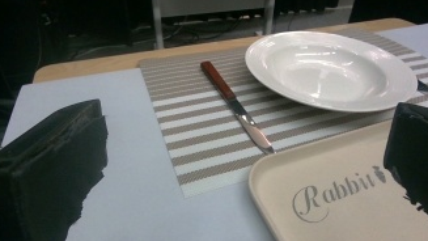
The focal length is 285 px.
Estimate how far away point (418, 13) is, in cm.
117.4
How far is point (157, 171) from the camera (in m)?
0.263
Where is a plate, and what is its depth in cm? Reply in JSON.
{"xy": [330, 69], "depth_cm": 41.6}
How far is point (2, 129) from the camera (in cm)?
128.8
